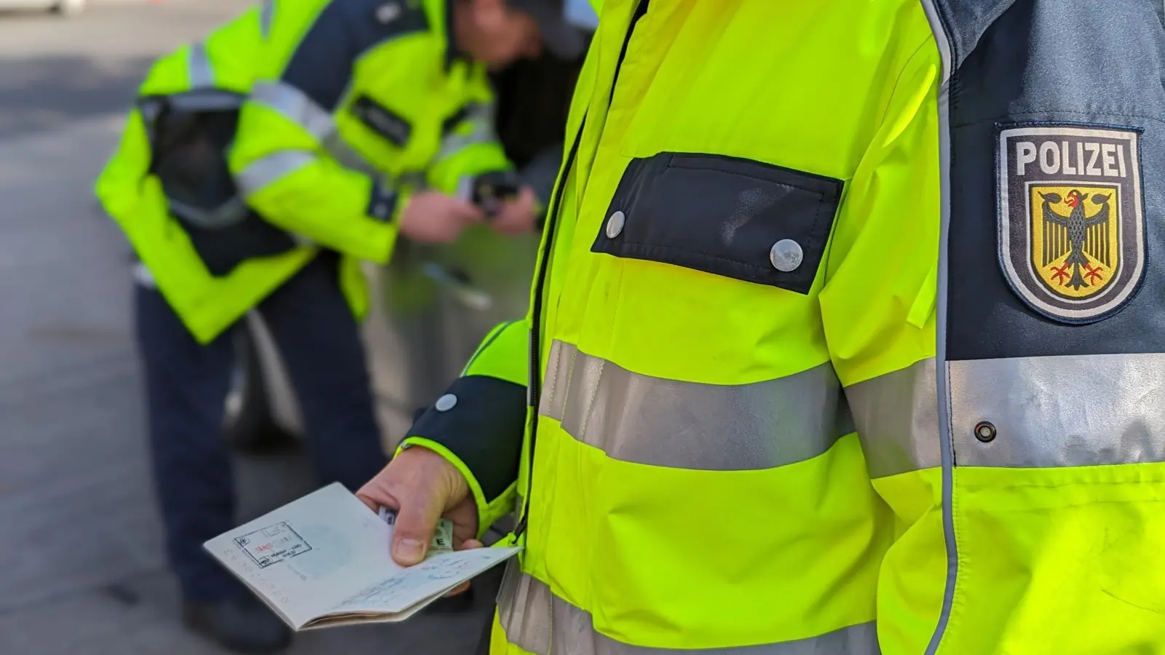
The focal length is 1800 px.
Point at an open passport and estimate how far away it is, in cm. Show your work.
Location: (341, 563)
Edge pixels: (204, 546), (512, 556)
Span in the image = √((512 − 204)² + (556 − 546)²) = 308 px
Physical span ≈ 17.0 cm
Distance = focal length × physical span / span in the image = 1800 × 17.0 / 308 = 99.4 cm
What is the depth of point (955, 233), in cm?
76.0
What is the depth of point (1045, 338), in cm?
75.4
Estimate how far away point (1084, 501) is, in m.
0.751
